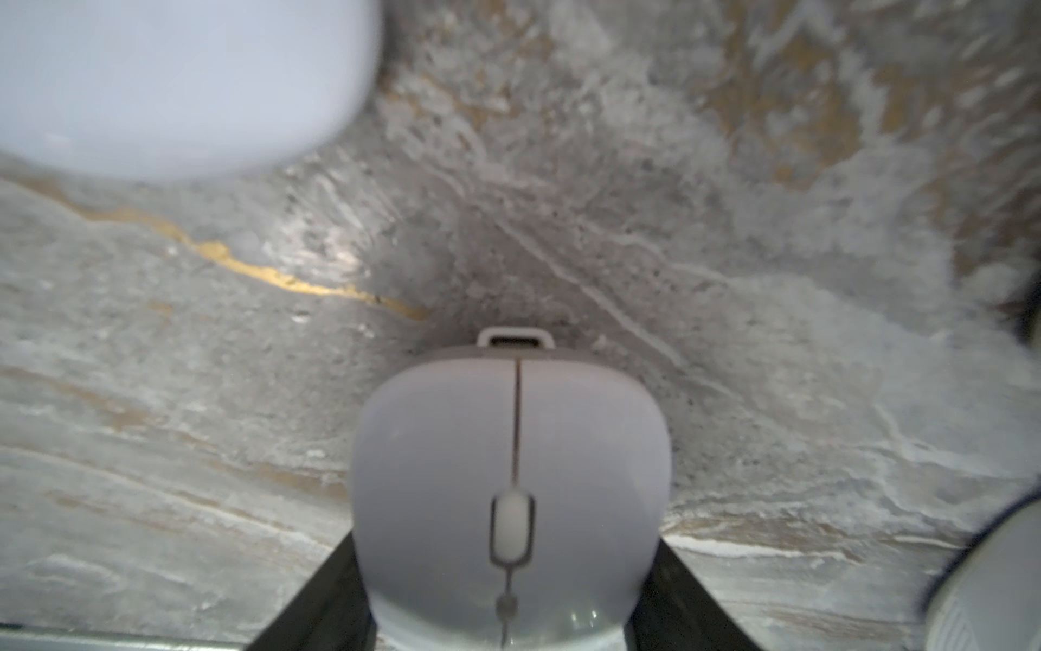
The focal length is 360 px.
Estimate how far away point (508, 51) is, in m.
0.049
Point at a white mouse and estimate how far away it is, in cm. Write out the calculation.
Pixel: (511, 473)
Edge pixels: (353, 491), (669, 485)
Size in pixels = √((669 - 353)² + (491 - 485)²) = 316 px
True size ≈ 5.7 cm
Depth = focal length · true size / size in pixels = 360 · 5.7 / 316 = 6.5 cm
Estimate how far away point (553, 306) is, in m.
0.069
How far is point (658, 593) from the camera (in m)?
0.070
